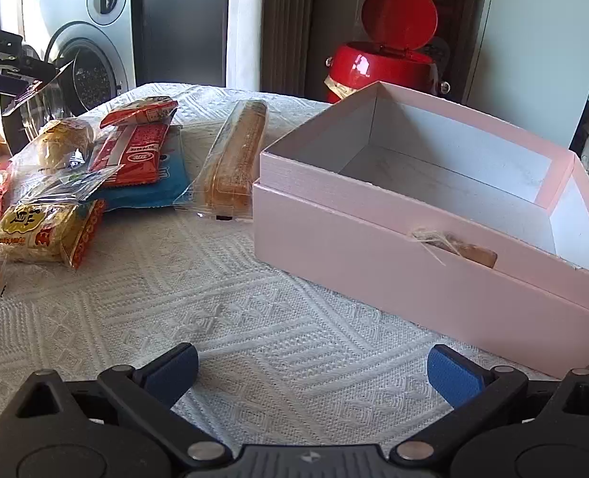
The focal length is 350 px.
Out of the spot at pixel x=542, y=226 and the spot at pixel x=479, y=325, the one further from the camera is the spot at pixel x=542, y=226.
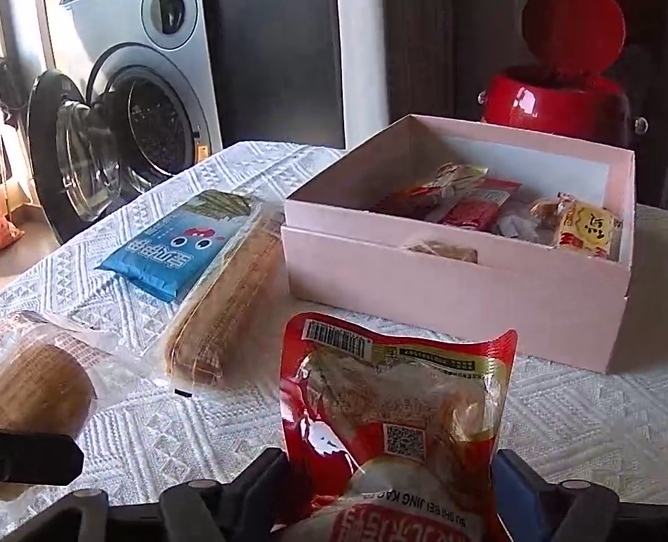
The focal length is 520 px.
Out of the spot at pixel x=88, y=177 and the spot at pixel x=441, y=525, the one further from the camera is the spot at pixel x=88, y=177.
